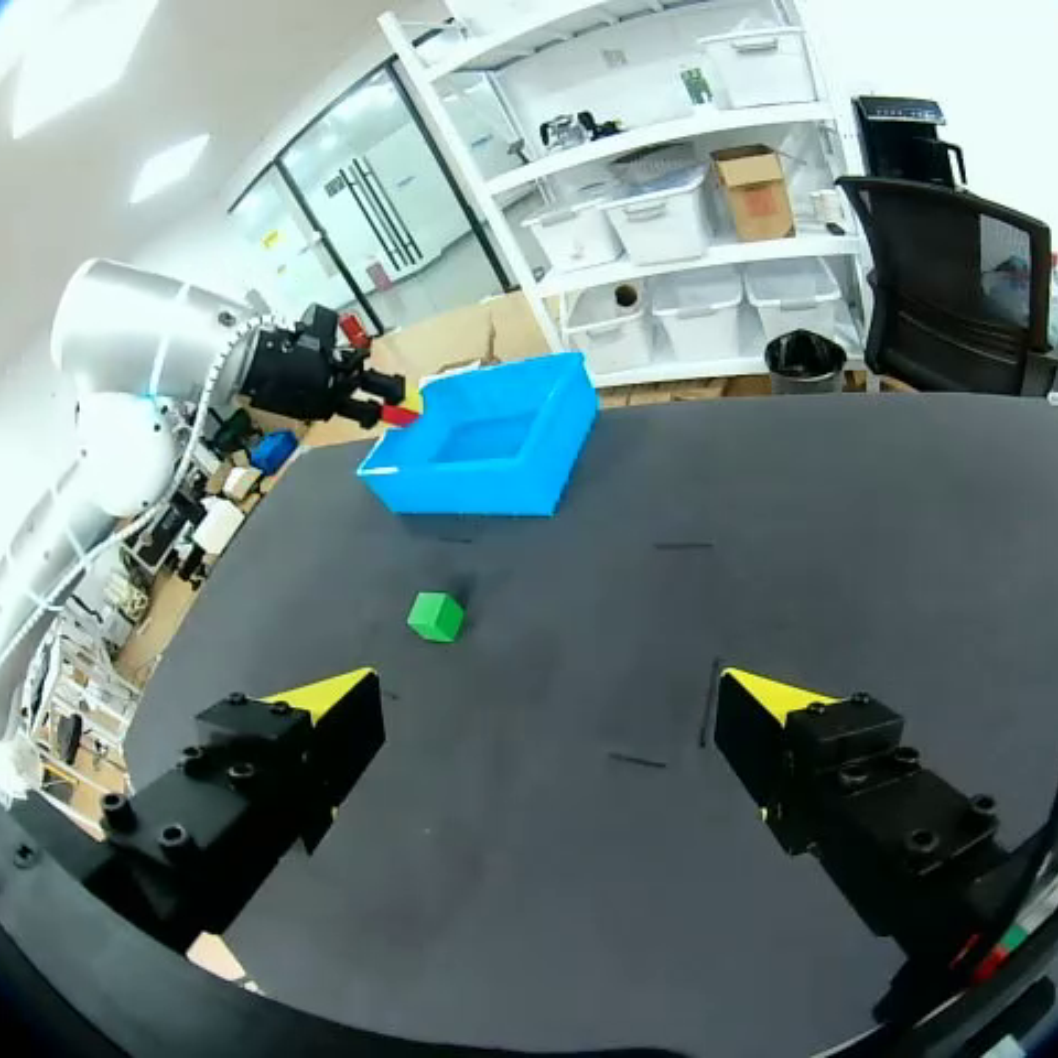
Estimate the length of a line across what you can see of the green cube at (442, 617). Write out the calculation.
Physical span ≈ 4.9 cm
Edges: (406, 617), (466, 617)
Span in the image = 466 - 406 = 60 px
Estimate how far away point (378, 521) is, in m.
0.525
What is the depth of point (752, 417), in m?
0.408
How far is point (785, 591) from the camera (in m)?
0.285
